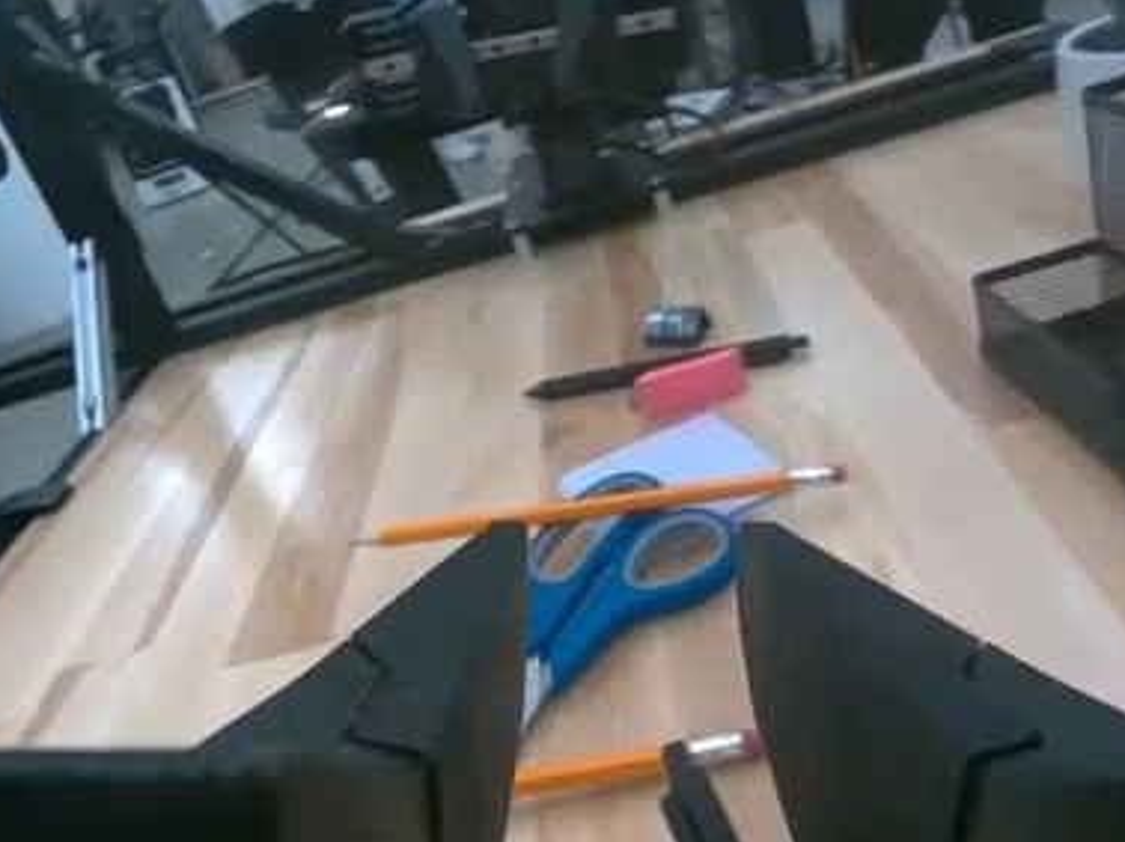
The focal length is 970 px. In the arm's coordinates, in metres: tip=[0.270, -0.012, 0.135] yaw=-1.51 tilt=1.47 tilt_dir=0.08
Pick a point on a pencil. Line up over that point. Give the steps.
Pencil: pixel (397, 537)
Where the gripper would land: below the image
Gap right in the image ≈ -0.107 m
Gap up in the image ≈ 0.225 m
Image right, in the arm's axes = (cos(yaw), sin(yaw)) = (cos(-1.51), sin(-1.51)) = (0.061, -0.998)
Image up, in the arm's axes = (-sin(yaw), cos(yaw)) = (0.998, 0.061)
Move = gap right * image right + gap up * image up = -0.107 * (0.061, -0.998) + 0.225 * (0.998, 0.061) = (0.218, 0.121) m
Goal = tip + move = (0.270, -0.012) + (0.218, 0.121) = (0.488, 0.109) m
Distance to move = sqrt(0.218^2 + 0.121^2) = 0.249 m
Already lined up (within 0.02 m)? 0.249 >= 0.02, so no
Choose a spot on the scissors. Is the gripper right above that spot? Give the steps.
Scissors: pixel (602, 593)
Where the gripper would land: below the image
Gap right in the image ≈ -0.029 m
Gap up in the image ≈ 0.180 m
Image right, in the arm's axes = (cos(yaw), sin(yaw)) = (cos(-1.51), sin(-1.51)) = (0.061, -0.998)
Image up, in the arm's axes = (-sin(yaw), cos(yaw)) = (0.998, 0.061)
Move = gap right * image right + gap up * image up = -0.029 * (0.061, -0.998) + 0.180 * (0.998, 0.061) = (0.178, 0.040) m
Goal = tip + move = (0.270, -0.012) + (0.178, 0.040) = (0.448, 0.028) m
Distance to move = sqrt(0.178^2 + 0.040^2) = 0.182 m
Lined up (within 0.02 m)? 0.182 >= 0.02, so no
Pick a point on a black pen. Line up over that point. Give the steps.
Black pen: pixel (772, 349)
Where the gripper would land: below the image
Gap right in the image ≈ 0.063 m
Gap up in the image ≈ 0.333 m
Image right, in the arm's axes = (cos(yaw), sin(yaw)) = (cos(-1.51), sin(-1.51)) = (0.061, -0.998)
Image up, in the arm's axes = (-sin(yaw), cos(yaw)) = (0.998, 0.061)
Move = gap right * image right + gap up * image up = 0.063 * (0.061, -0.998) + 0.333 * (0.998, 0.061) = (0.336, -0.043) m
Goal = tip + move = (0.270, -0.012) + (0.336, -0.043) = (0.606, -0.055) m
Distance to move = sqrt(0.336^2 + (-0.043)^2) = 0.339 m
Already lined up (within 0.02 m)? 0.339 >= 0.02, so no
